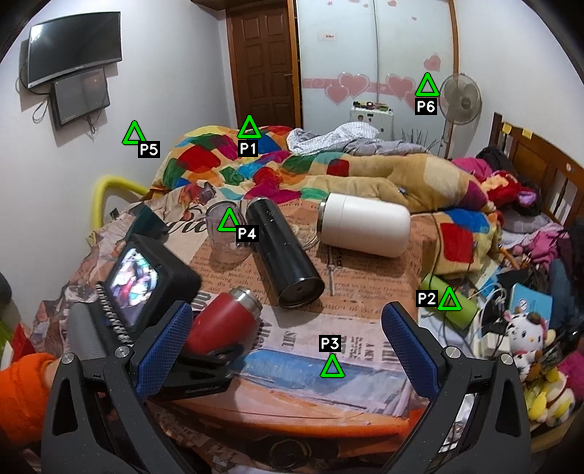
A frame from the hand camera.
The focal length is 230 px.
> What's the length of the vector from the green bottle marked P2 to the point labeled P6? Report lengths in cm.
207.4
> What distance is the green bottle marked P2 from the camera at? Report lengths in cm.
39.3
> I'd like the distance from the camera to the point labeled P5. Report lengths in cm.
124.7
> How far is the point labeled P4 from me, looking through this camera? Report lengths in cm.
33.0
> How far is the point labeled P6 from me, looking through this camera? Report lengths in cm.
137.7
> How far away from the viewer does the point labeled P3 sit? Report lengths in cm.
23.4
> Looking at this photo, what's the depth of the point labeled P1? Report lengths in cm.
271.9
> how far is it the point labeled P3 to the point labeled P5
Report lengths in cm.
180.5
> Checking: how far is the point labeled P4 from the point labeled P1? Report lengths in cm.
285.0
